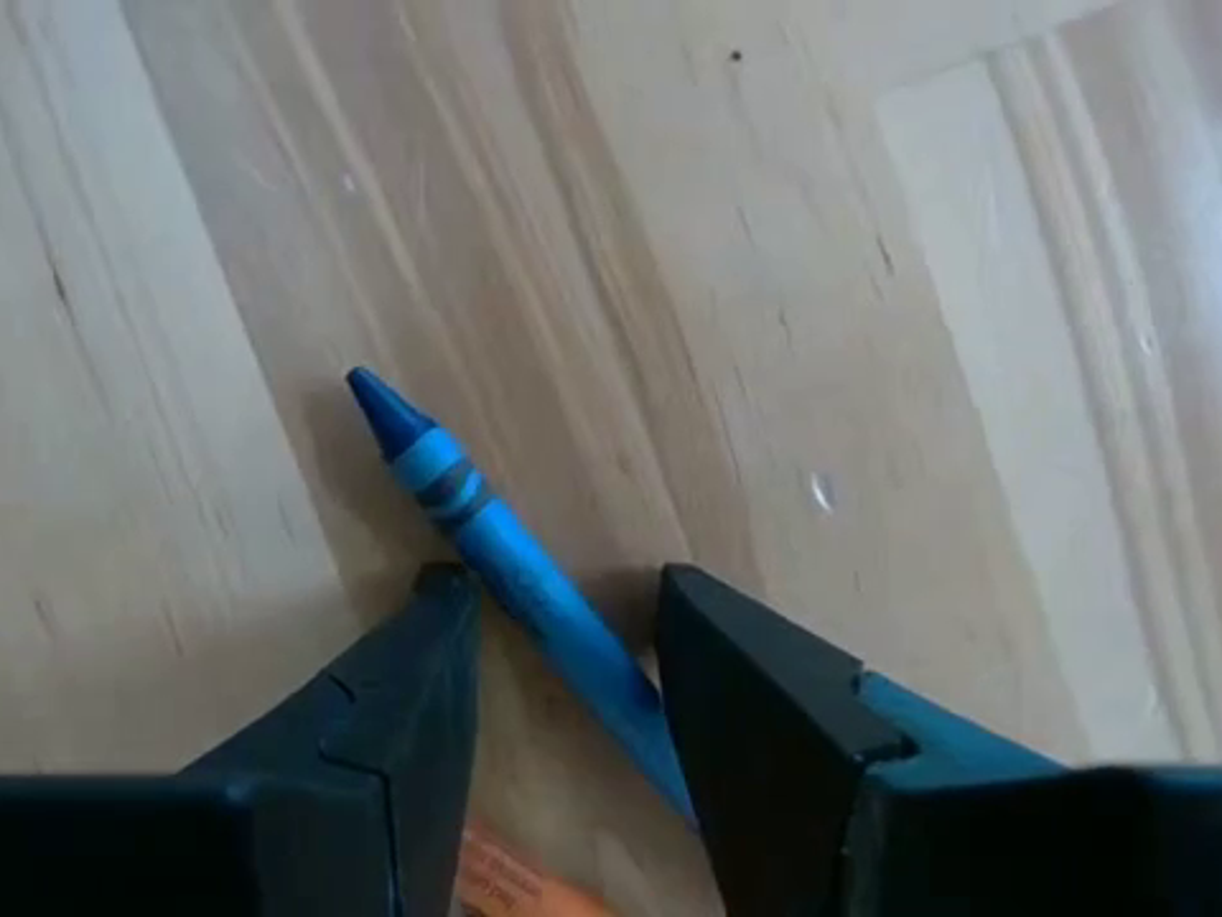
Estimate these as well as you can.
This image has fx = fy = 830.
**Question:** Can u tell how long the blue crayon is
a: 19 mm b: 34 mm c: 60 mm
**Answer:** c

**Question:** Estimate depth: the blue crayon.
a: 92 mm b: 61 mm c: 139 mm
**Answer:** a

